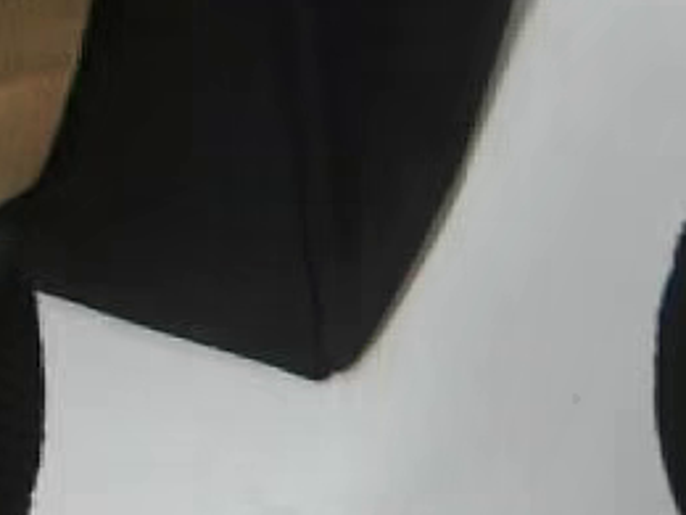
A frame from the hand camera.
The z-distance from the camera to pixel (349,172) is 28.9 cm.
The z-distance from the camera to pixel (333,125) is 26.9 cm.
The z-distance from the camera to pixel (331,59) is 25.5 cm.
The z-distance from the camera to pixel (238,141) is 27.1 cm.
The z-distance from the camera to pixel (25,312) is 11.7 cm.
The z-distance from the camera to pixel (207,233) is 30.6 cm.
